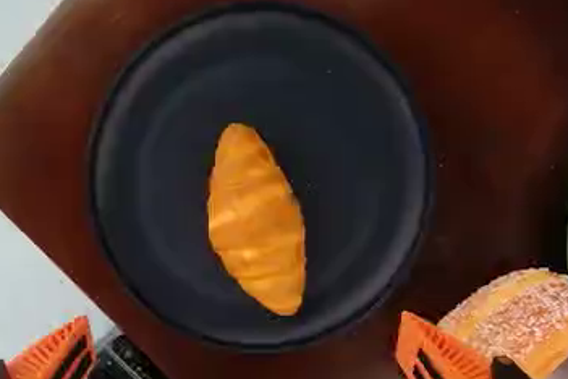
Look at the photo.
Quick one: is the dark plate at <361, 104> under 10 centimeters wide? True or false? false
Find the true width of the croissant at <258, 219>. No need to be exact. 7 centimeters
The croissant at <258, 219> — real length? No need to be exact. 12 centimeters
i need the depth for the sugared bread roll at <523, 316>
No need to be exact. 26 centimeters
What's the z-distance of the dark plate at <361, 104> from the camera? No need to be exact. 28 centimeters
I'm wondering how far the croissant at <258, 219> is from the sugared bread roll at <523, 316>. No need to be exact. 19 centimeters
